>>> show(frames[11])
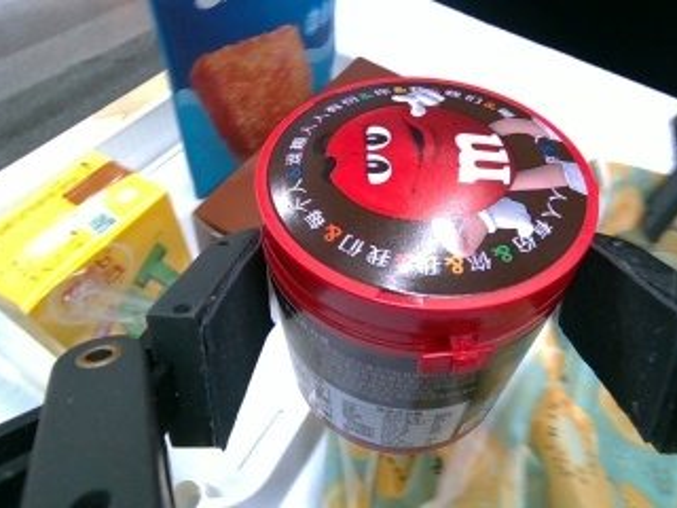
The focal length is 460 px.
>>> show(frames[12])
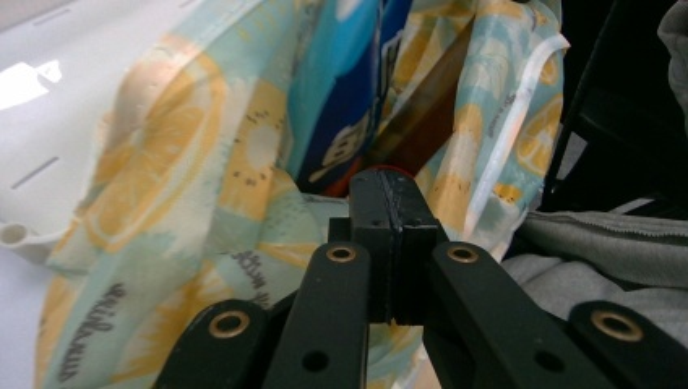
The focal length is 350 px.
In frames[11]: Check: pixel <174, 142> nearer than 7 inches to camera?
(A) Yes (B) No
(B)
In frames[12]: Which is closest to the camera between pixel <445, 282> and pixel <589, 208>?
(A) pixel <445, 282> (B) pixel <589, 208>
(A)
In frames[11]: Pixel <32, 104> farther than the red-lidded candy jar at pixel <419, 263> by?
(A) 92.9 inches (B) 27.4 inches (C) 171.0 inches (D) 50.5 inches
(D)
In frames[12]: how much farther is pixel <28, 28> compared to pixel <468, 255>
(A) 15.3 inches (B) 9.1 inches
(B)
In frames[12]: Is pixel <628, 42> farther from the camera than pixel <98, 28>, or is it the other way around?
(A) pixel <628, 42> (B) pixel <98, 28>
(A)
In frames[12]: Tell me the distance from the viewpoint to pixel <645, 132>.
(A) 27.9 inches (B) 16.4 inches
(B)
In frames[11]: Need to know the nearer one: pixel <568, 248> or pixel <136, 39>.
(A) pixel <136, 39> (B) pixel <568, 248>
(B)
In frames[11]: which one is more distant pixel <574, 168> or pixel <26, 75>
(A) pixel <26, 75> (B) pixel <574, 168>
(A)
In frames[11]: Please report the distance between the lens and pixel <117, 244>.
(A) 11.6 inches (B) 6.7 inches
(B)
